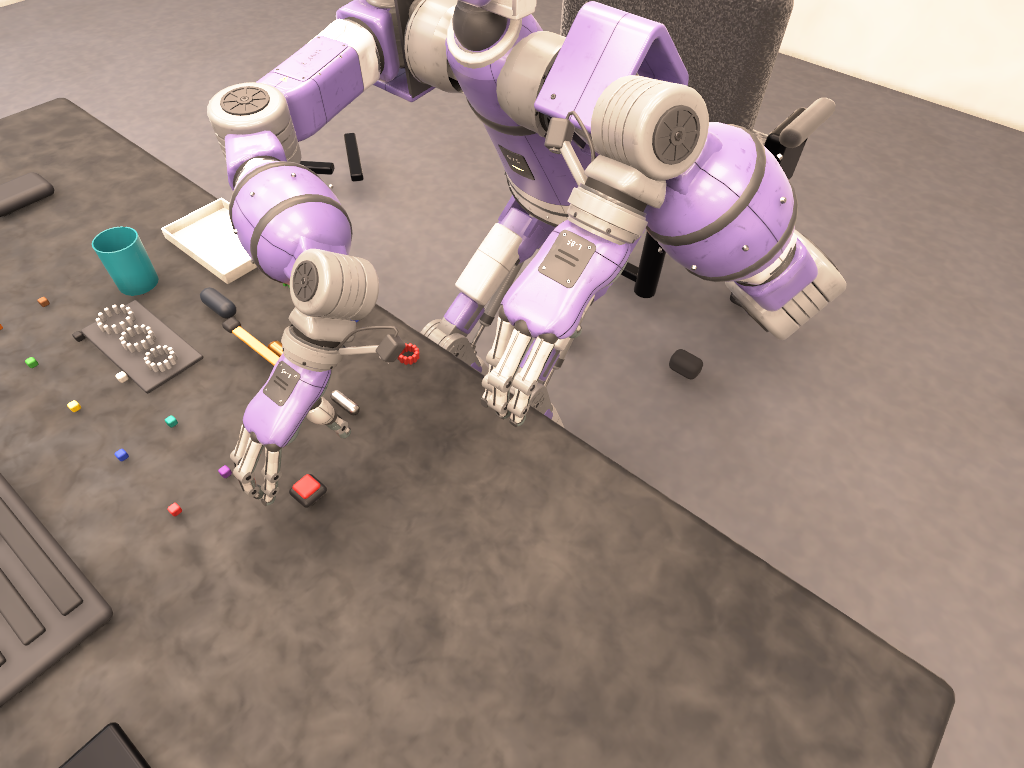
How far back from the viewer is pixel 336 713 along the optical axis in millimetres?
649

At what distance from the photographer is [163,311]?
100.5 centimetres

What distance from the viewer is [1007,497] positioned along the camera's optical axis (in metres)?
1.688

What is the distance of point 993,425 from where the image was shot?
183.7 centimetres

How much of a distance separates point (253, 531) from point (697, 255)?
0.587 m

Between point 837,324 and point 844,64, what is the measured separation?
1.870 metres

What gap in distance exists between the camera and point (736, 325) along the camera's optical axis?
81.47 inches

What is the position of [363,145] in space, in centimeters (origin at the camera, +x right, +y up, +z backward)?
(-61.4, 98.6, -269.4)

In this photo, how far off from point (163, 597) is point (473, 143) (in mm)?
2369

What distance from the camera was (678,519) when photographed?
0.797 meters

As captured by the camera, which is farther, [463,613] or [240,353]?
[240,353]

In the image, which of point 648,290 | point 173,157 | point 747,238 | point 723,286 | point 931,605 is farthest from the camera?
point 173,157

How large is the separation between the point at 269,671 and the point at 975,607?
1568 mm

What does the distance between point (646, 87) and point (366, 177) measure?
2.257 meters

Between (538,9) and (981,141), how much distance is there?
2305mm

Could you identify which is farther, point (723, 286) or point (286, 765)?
point (723, 286)

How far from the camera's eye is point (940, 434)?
5.947ft

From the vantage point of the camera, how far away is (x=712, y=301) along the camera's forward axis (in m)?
2.138

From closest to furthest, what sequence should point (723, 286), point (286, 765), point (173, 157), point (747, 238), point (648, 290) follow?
point (747, 238), point (286, 765), point (648, 290), point (723, 286), point (173, 157)

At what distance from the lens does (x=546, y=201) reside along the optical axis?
3.742 feet

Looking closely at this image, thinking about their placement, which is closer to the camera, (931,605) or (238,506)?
(238,506)

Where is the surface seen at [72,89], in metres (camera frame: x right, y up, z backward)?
(-1.980, 1.327, -2.934)

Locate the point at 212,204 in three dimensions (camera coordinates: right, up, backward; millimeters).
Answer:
(-529, 317, -1150)
